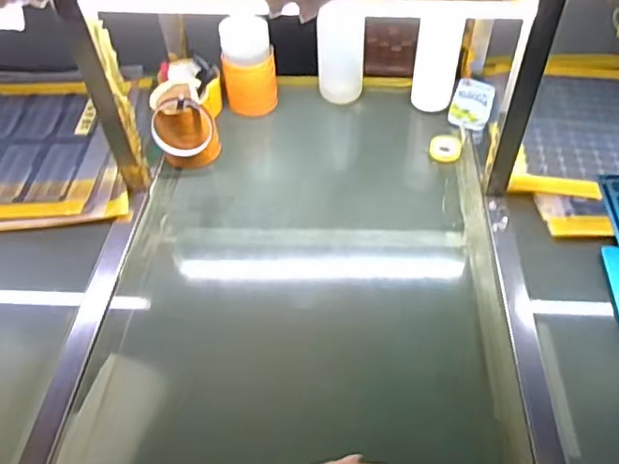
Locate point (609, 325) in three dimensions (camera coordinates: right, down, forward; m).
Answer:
(0.349, 0.108, 0.621)

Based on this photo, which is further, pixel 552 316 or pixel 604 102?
pixel 604 102

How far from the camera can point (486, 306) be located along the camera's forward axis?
0.64 metres

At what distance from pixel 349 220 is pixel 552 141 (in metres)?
0.34

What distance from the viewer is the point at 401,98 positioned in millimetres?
896

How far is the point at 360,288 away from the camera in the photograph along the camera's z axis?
2.176 ft

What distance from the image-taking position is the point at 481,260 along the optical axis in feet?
2.24

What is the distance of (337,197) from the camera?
2.558ft

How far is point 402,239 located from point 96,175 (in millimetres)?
428

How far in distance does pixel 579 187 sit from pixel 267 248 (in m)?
0.44

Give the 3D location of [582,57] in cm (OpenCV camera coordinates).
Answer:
(49.9, -32.0, 98.0)

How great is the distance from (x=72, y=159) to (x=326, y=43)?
41.3 centimetres

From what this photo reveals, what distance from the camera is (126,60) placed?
1.01 metres

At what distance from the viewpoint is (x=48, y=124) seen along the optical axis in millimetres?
865

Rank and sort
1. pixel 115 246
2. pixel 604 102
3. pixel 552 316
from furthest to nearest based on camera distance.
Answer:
pixel 604 102
pixel 115 246
pixel 552 316

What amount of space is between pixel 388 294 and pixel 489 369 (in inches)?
5.66

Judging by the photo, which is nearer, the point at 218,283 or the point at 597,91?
the point at 218,283

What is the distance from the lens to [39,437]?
0.54m

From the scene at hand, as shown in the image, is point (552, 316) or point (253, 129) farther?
point (253, 129)

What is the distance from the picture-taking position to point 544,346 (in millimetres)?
608

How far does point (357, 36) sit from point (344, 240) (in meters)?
0.33

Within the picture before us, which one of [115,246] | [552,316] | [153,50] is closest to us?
[552,316]

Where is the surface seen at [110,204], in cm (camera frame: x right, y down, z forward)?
(-26.3, -3.7, 74.2)
